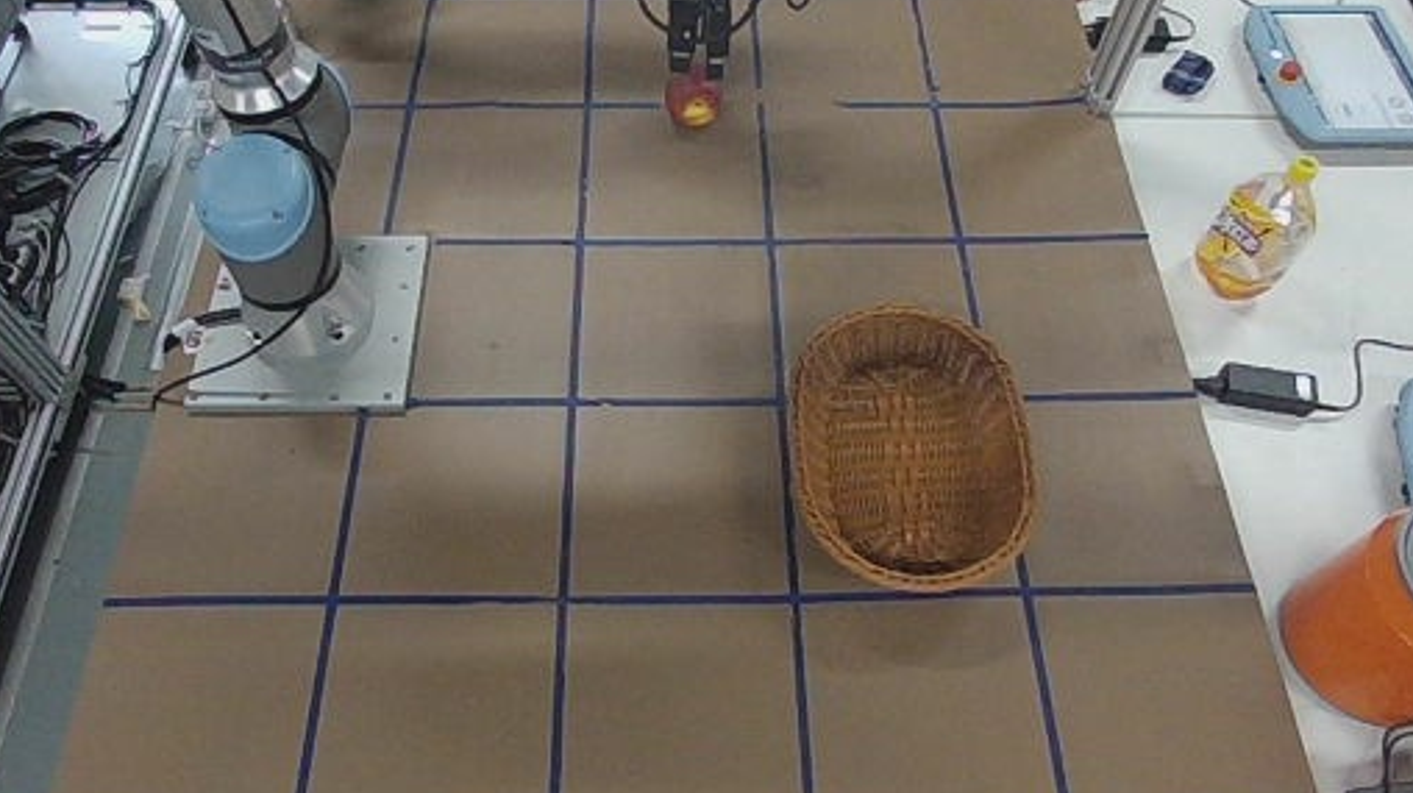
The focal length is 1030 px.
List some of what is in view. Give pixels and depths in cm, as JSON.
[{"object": "woven wicker basket", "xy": [916, 427], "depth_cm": 114.2}, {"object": "yellow juice bottle", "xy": [1261, 226], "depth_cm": 125.3}, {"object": "small dark blue pouch", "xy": [1189, 76], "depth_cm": 152.9}, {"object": "black power adapter", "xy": [1261, 388], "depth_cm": 125.0}]
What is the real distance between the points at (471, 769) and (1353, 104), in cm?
150.4
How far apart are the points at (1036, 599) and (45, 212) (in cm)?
213.9
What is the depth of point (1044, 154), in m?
1.374
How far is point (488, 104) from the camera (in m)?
1.423
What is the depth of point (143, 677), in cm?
102.6
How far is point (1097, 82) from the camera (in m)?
1.372
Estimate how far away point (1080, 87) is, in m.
1.411
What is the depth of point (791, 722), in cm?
100.1
